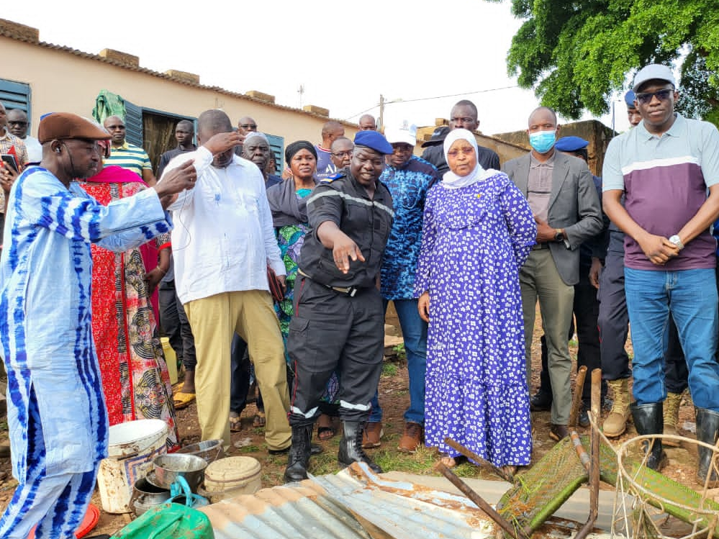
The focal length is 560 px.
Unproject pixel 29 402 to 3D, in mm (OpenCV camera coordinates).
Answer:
(-1435, 579, 2573)

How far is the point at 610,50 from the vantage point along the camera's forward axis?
12344 mm

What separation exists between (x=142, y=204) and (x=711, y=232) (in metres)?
3.33

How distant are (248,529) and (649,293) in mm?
2698

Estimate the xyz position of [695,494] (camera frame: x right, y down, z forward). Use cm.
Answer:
(122, 82, 198)

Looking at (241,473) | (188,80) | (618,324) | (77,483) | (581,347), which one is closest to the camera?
(77,483)

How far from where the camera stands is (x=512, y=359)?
3637 mm

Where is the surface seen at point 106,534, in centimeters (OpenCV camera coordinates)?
(-134, 141, 313)

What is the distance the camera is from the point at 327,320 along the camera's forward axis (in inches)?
146

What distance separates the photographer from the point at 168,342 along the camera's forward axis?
512 centimetres

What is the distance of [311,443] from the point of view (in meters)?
4.06

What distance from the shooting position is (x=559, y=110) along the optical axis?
14.6 meters

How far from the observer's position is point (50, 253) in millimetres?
2639

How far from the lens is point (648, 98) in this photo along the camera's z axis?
11.0ft

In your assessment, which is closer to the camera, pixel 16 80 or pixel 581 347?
pixel 581 347

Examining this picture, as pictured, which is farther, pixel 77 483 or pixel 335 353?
pixel 335 353

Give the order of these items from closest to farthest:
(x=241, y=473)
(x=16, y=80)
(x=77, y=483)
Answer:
(x=77, y=483) → (x=241, y=473) → (x=16, y=80)

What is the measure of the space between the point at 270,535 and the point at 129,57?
11092 millimetres

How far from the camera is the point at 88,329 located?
110 inches

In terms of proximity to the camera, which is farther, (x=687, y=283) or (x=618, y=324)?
(x=618, y=324)

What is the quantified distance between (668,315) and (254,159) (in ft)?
12.5

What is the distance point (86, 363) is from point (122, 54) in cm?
1011

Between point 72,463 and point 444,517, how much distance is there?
167 cm
